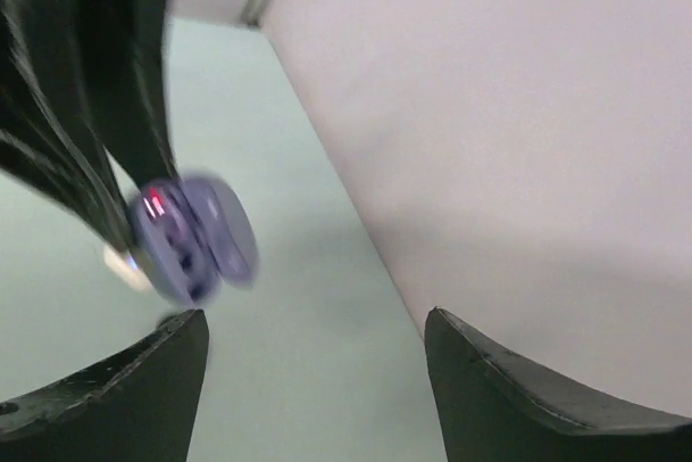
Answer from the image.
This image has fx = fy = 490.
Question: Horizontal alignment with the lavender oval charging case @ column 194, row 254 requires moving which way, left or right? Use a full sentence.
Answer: Measured against the claw, the lavender oval charging case @ column 194, row 254 lies left.

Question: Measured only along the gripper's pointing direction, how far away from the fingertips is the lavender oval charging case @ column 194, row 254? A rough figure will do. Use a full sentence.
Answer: In the gripper's forward direction, the gap from the tips to the lavender oval charging case @ column 194, row 254 measures 69 mm.

